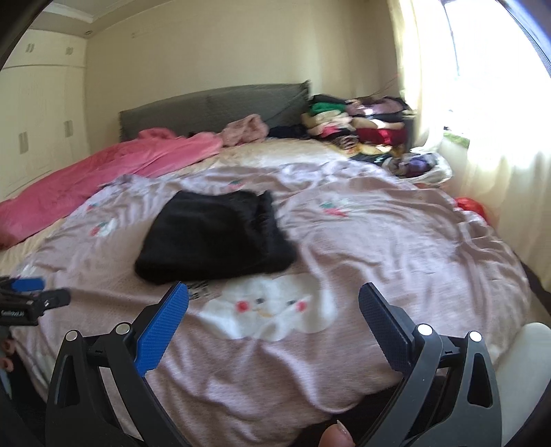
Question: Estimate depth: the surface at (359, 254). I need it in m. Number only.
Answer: 0.26

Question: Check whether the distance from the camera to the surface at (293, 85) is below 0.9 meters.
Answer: No.

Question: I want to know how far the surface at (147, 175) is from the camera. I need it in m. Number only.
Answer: 0.86

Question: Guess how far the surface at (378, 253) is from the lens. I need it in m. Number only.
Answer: 0.27

